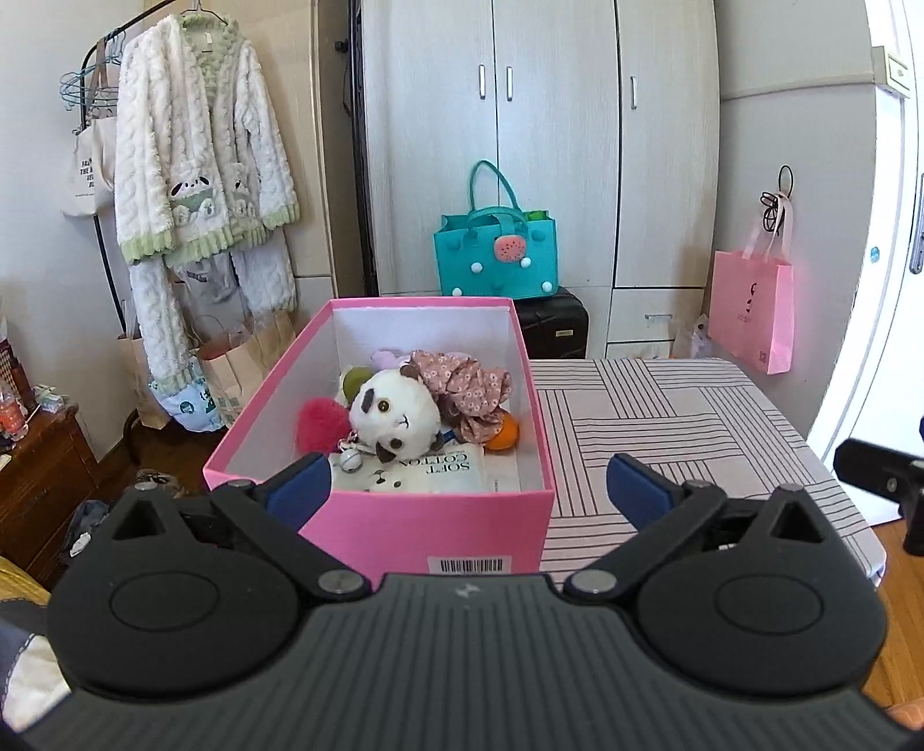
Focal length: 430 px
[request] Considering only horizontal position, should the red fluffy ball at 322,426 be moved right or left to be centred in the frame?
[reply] right
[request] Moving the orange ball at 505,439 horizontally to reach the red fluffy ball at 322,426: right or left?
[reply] left
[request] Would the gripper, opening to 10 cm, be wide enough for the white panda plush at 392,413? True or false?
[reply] true
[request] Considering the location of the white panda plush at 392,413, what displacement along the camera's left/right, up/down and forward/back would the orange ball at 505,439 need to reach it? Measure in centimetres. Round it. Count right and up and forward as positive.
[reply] [-9, +3, -6]
